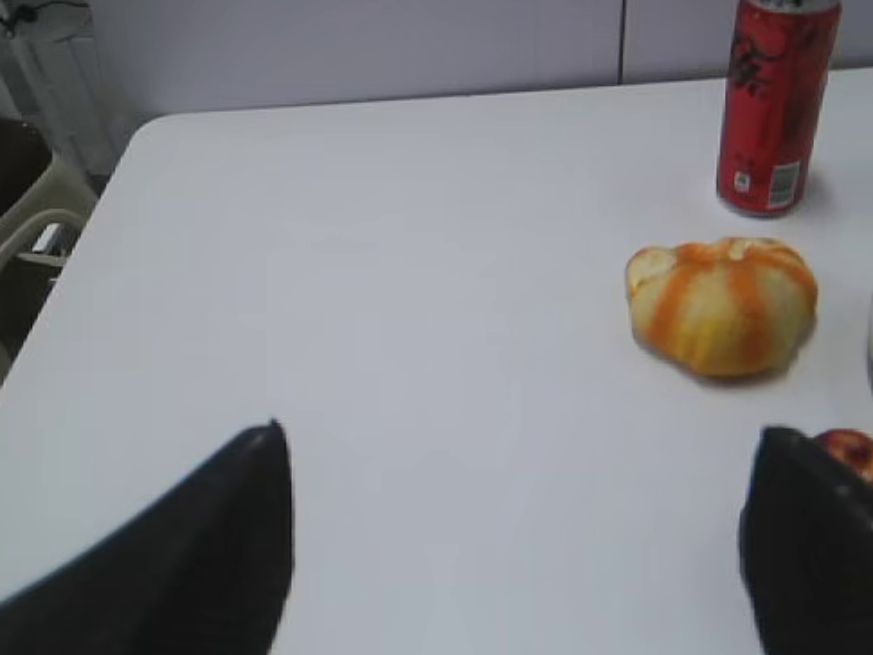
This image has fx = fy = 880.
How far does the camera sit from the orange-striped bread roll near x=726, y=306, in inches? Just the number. 17.5
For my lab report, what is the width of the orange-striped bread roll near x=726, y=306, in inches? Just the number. 3.8
